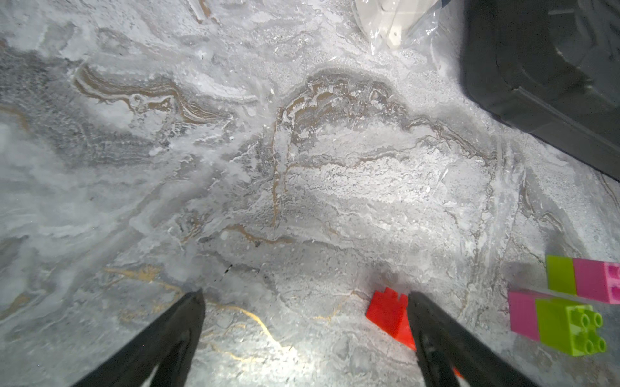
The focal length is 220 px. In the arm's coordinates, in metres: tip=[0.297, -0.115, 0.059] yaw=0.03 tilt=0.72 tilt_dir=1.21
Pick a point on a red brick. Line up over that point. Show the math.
Red brick: pixel (386, 311)
Going straight down, the gripper lands at: (281, 279)
Offset right in the image ≈ 0.065 m
Offset up in the image ≈ -0.020 m
Image right, in the arm's axes = (cos(yaw), sin(yaw)) = (cos(0.03), sin(0.03)) = (1.000, 0.030)
Image up, in the arm's axes = (-sin(yaw), cos(yaw)) = (-0.030, 1.000)
Move = offset right · image right + offset up · image up = 0.065 · (1.000, 0.030) + (-0.020) · (-0.030, 1.000) = (0.066, -0.018) m
Goal = tip + move = (0.297, -0.115) + (0.066, -0.018) = (0.363, -0.133) m
Length of the move = √(0.066² + (-0.018)²) = 0.068 m
Already lined up (within 0.02 m)? 0.068 ≥ 0.02, so no
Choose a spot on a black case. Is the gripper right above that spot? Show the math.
Black case: pixel (553, 83)
Going straight down, the gripper lands at: (281, 279)
Offset right in the image ≈ 0.197 m
Offset up in the image ≈ 0.131 m
Image right, in the arm's axes = (cos(yaw), sin(yaw)) = (cos(0.03), sin(0.03)) = (1.000, 0.030)
Image up, in the arm's axes = (-sin(yaw), cos(yaw)) = (-0.030, 1.000)
Move = offset right · image right + offset up · image up = 0.197 · (1.000, 0.030) + 0.131 · (-0.030, 1.000) = (0.193, 0.137) m
Goal = tip + move = (0.297, -0.115) + (0.193, 0.137) = (0.490, 0.022) m
Length of the move = √(0.193² + 0.137²) = 0.237 m
Lined up (within 0.02 m)? 0.237 ≥ 0.02, so no
